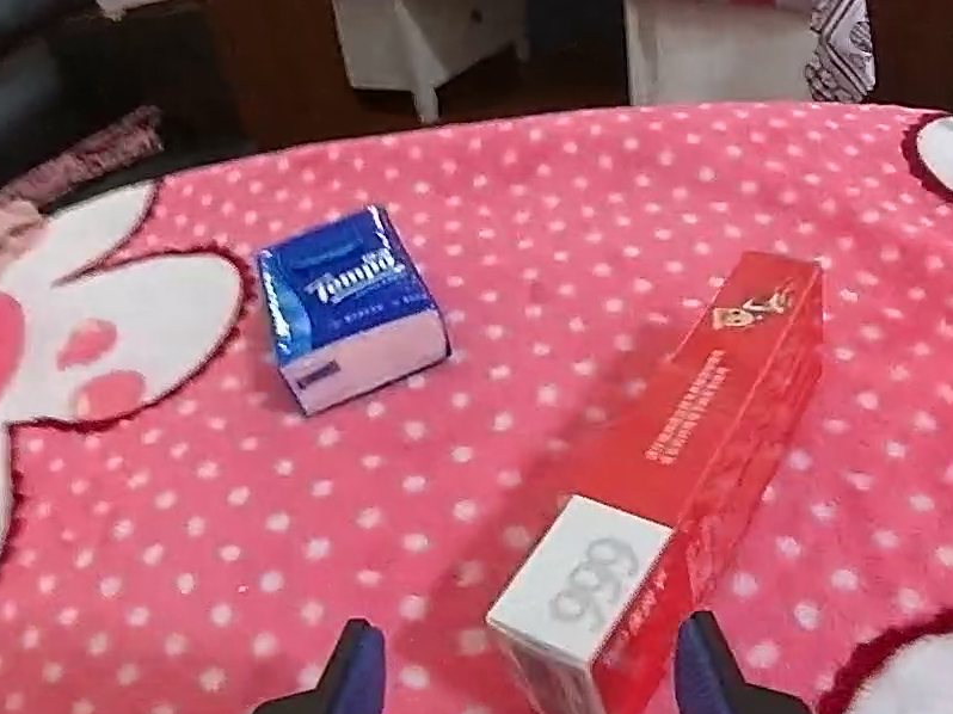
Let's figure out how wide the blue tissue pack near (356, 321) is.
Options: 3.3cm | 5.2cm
5.2cm
